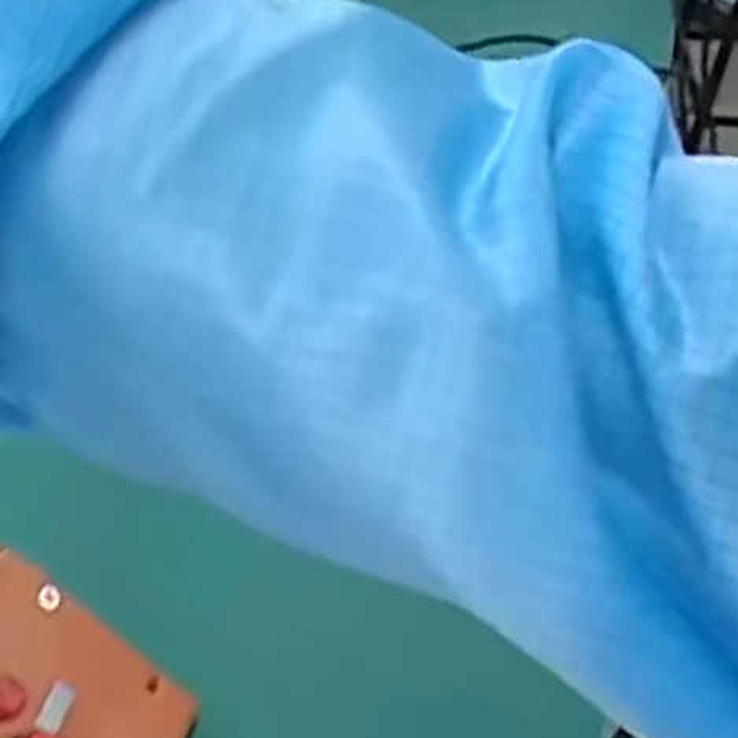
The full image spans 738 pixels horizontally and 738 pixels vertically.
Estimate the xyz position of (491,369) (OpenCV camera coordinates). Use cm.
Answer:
(2.1, 0.0, 19.8)

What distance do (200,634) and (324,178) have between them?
0.247 metres

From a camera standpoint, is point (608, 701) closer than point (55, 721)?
Yes

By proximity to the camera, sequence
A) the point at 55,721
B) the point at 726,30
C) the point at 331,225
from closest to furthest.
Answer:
the point at 331,225 < the point at 55,721 < the point at 726,30

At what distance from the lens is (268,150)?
202 mm

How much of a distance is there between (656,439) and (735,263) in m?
0.037

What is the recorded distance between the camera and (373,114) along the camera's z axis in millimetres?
212

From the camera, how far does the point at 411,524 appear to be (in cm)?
21.3

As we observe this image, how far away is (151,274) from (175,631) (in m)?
0.231

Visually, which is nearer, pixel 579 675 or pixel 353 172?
pixel 353 172

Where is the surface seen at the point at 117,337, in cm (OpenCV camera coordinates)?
(-4.5, -0.6, 21.5)

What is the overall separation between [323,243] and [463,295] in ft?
0.083

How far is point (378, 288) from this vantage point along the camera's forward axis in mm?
198

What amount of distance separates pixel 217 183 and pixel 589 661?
111mm

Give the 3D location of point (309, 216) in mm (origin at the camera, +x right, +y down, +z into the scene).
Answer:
(-10, -26, 200)

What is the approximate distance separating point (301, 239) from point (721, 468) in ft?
0.276

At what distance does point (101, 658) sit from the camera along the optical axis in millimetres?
396

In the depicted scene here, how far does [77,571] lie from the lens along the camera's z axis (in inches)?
15.54

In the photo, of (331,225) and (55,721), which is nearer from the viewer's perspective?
(331,225)

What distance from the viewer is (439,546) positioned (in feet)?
0.701

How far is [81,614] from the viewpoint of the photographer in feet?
1.292

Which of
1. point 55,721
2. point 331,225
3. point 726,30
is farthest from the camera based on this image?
point 726,30

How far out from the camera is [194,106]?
0.202 meters
